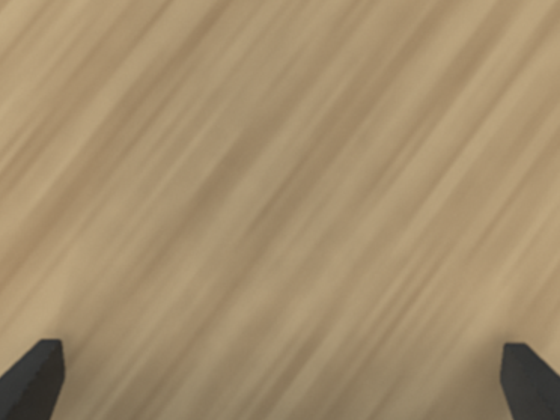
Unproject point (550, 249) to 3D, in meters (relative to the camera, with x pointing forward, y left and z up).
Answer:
(0.166, -0.053, -0.008)

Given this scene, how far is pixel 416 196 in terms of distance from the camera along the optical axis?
6.62 inches

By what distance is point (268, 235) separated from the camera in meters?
0.17

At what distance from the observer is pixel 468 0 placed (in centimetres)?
17.7

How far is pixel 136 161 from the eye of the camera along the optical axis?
0.554 feet

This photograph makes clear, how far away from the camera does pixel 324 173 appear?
0.554ft

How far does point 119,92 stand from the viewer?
0.564 feet

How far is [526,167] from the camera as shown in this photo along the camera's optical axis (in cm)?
17.0

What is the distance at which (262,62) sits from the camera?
0.569ft

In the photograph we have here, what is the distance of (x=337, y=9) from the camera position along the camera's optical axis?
0.18 meters

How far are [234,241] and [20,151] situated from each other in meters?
0.05

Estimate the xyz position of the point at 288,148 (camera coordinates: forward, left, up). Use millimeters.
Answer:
(170, -2, 12)

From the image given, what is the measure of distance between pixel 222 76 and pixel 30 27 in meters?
0.04

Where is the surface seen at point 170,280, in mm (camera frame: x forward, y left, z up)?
(164, 21, -14)
